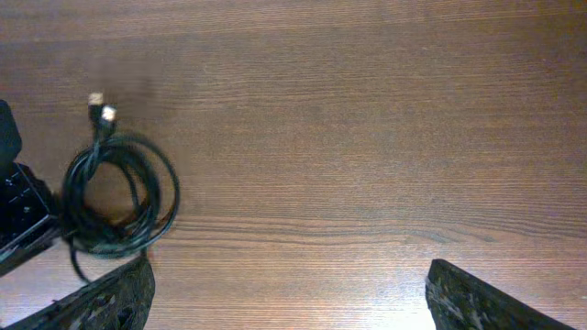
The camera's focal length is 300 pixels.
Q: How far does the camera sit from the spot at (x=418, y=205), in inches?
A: Approximately 13.7 in.
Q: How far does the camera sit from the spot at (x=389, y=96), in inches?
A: Approximately 14.5 in.
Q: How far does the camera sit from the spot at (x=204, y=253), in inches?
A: Approximately 13.8 in.
